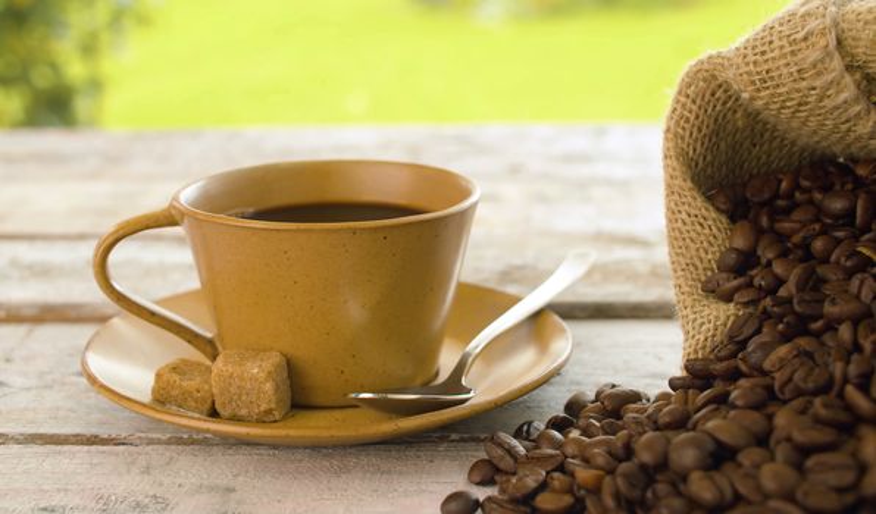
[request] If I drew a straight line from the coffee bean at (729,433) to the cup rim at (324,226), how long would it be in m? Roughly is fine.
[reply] 0.12 metres
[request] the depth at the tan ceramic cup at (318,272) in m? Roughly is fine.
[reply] 0.46 metres
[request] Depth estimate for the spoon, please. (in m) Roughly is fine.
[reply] 0.50 metres
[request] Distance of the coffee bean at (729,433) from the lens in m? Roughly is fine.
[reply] 0.40 metres
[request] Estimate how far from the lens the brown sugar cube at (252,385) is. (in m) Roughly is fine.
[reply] 0.45 metres
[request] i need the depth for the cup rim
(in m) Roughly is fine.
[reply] 0.45 metres
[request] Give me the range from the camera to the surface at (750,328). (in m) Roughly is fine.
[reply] 0.45 metres
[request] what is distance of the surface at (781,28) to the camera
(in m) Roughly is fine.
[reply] 0.46 metres
